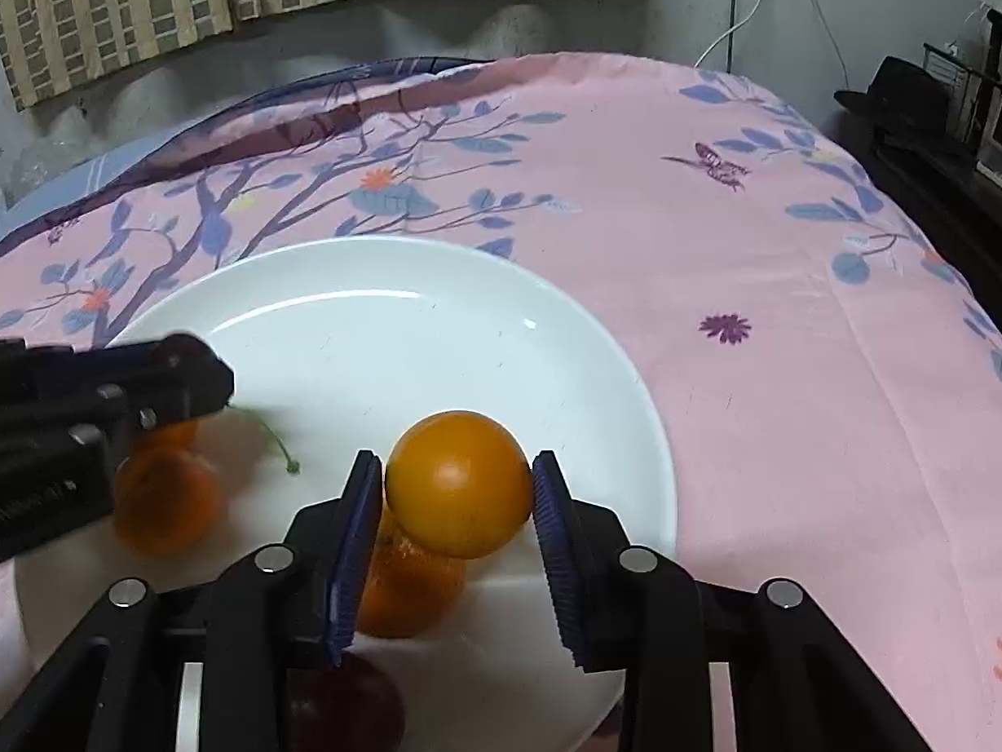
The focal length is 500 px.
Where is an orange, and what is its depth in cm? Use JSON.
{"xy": [456, 473], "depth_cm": 10.6}
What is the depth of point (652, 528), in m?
0.135
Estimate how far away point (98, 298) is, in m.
0.293
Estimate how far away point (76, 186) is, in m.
0.384
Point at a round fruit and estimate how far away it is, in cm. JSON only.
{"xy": [166, 491], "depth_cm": 14.4}
